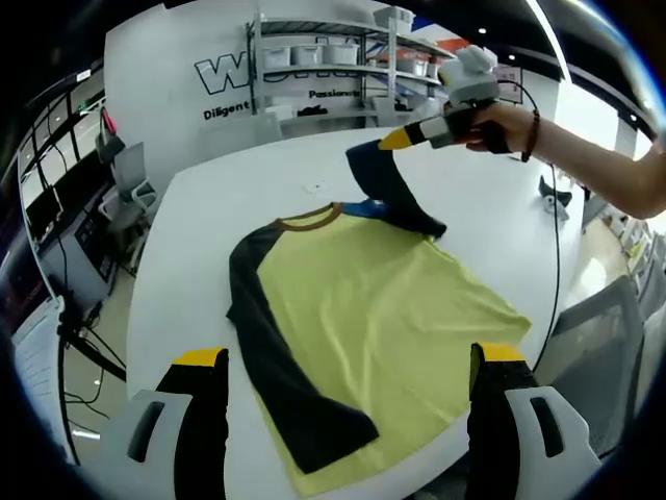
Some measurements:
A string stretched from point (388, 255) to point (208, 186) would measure 72.3 centimeters.
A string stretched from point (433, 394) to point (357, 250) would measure 27.0 centimeters.
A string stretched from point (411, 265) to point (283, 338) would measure 23.7 centimeters.
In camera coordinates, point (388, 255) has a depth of 38.5 centimeters.
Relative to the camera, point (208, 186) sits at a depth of 72.0 centimeters.
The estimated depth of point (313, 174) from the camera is 72.5 centimeters.
